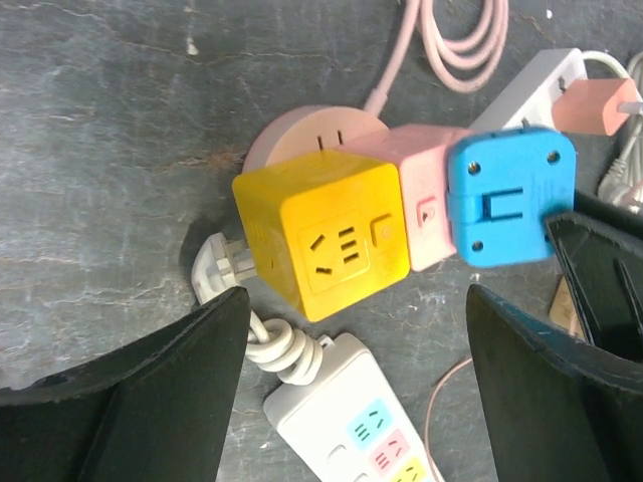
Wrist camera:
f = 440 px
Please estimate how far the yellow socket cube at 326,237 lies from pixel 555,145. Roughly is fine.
About 0.11 metres

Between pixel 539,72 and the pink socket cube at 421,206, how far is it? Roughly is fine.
About 0.20 metres

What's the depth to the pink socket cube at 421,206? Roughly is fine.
About 0.20 metres

